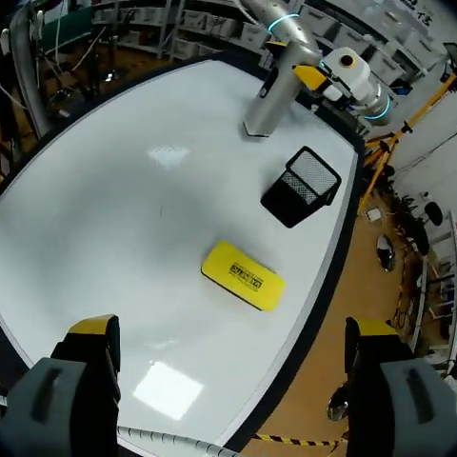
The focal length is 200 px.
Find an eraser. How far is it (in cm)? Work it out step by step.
Pixel: (243, 274)
Endpoints: (208, 253), (279, 300)
Size in the image = sqrt((279 - 208)^2 + (300 - 253)^2) = 85 px
Actual size: about 11.1 cm
Depth = focal length * actual size / size in the image = 200 * 11.1 / 85 = 26.1 cm
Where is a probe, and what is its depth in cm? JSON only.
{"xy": [266, 99], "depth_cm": 25.0}
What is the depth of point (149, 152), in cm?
30.5
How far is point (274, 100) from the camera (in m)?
0.24
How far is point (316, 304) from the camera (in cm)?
29.4
